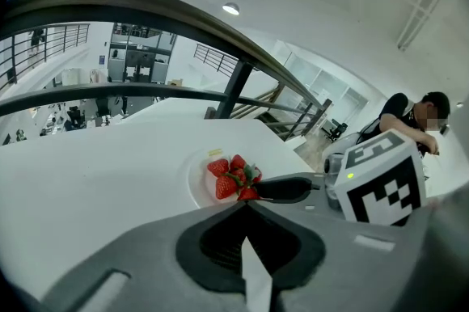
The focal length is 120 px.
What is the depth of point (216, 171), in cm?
18.8
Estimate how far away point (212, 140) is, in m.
0.275
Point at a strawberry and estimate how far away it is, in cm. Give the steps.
Location: (219, 167)
Edges: (210, 171), (228, 162)
Span in the image = √((228 − 210)² + (171 − 162)²) = 20 px
Actual span ≈ 3.3 cm
Distance from the camera = focal length × actual span ÷ span in the image = 120 × 3.3 ÷ 20 = 19.8 cm
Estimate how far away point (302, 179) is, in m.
0.158
